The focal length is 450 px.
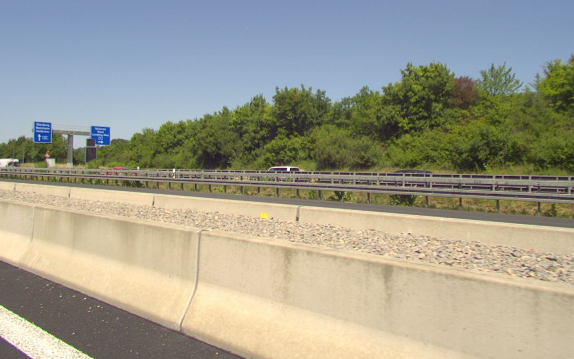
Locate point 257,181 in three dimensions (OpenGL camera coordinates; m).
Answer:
(-1.60, -0.08, -24.47)

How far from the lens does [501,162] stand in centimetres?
3993

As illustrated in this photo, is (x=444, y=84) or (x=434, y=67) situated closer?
(x=444, y=84)

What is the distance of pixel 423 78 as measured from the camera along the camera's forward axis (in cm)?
4985

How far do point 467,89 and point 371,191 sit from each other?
31.2m

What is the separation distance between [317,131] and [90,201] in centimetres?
5009

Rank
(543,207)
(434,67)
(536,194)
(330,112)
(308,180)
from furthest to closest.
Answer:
1. (330,112)
2. (434,67)
3. (308,180)
4. (543,207)
5. (536,194)

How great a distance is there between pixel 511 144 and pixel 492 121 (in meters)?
4.11

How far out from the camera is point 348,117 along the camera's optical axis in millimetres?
58291

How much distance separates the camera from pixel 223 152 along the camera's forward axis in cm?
6953

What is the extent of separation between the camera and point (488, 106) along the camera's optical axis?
149 feet

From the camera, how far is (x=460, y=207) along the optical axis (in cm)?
1819

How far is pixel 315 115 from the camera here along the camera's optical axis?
5997cm

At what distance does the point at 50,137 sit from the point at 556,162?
2906 inches

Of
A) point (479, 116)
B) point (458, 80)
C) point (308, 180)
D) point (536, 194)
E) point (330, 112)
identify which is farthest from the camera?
point (330, 112)

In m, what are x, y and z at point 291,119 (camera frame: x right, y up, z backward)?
(0.51, 7.83, -60.10)

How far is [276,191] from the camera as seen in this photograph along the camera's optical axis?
26.3 meters

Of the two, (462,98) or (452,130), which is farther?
(462,98)

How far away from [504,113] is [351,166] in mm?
16490

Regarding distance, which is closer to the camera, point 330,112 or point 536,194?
point 536,194

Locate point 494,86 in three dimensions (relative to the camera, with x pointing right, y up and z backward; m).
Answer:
(20.90, 9.20, -45.83)

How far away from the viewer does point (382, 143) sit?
51.4 meters

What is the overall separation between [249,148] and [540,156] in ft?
127
